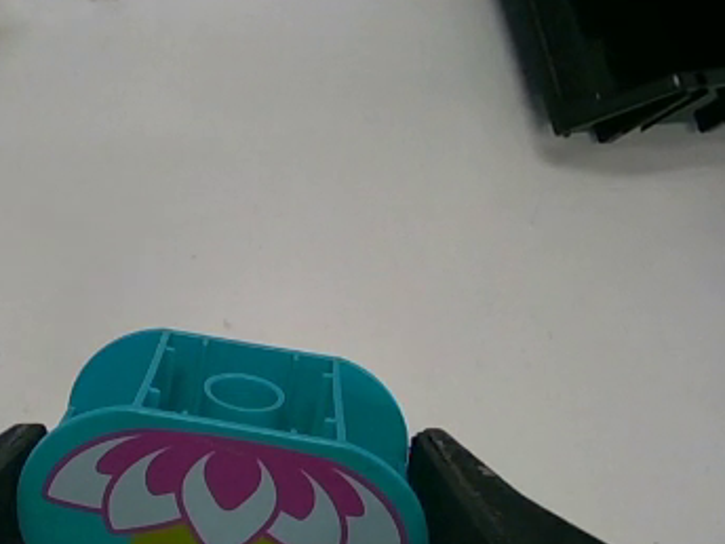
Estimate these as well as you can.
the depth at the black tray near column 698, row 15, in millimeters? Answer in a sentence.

Measured from the camera, the black tray near column 698, row 15 is 610 mm away.

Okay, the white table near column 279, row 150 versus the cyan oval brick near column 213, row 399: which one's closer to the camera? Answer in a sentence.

When the white table near column 279, row 150 and the cyan oval brick near column 213, row 399 are compared by distance to the camera, the closer is the cyan oval brick.

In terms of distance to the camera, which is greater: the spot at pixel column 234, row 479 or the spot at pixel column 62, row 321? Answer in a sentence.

In terms of distance to the camera, between the spot at pixel column 234, row 479 and the spot at pixel column 62, row 321 the larger belongs to the spot at pixel column 62, row 321.

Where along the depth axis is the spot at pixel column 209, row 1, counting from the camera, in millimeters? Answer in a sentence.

The camera's distance to the spot at pixel column 209, row 1 comes out to 435 mm.

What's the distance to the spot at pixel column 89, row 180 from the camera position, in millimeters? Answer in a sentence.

The spot at pixel column 89, row 180 is at a depth of 372 mm.

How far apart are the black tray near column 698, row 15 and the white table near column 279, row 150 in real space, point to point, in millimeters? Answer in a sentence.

The estimated distance from the white table near column 279, row 150 to the black tray near column 698, row 15 is 343 mm.

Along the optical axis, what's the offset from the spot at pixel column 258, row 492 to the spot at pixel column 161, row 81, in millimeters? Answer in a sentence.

From the camera, the spot at pixel column 161, row 81 is more distant than the spot at pixel column 258, row 492 by 295 mm.

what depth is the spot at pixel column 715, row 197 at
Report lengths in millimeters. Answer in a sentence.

The z-distance from the camera to the spot at pixel column 715, row 197 is 586 mm.

